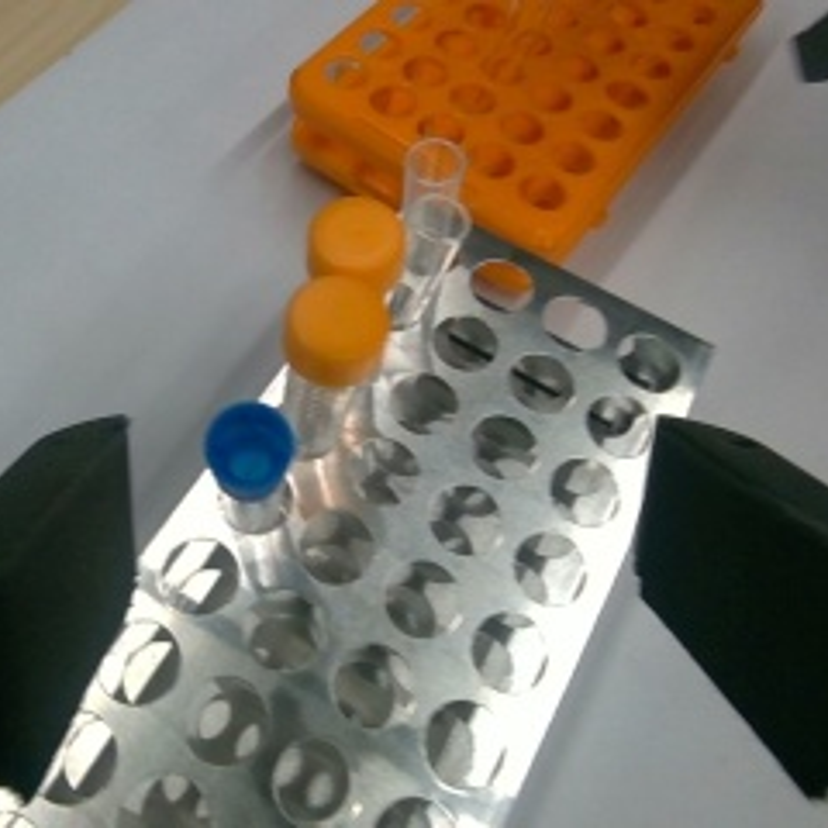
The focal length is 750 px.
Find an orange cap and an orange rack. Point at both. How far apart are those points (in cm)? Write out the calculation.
Orange cap: pixel (339, 322), depth ≈ 14.7 cm
Orange rack: pixel (550, 81), depth ≈ 29.5 cm
Gap across the image ≈ 14.3 cm
Depth gap = 29.5 - 14.7 = 14.8 cm
Total distance = √(gap across the image² + depth gap²) = √(14.3² + 14.8²) = 20.6 cm
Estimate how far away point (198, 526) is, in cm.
18.3
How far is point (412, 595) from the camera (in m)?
0.178
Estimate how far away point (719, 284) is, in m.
0.317
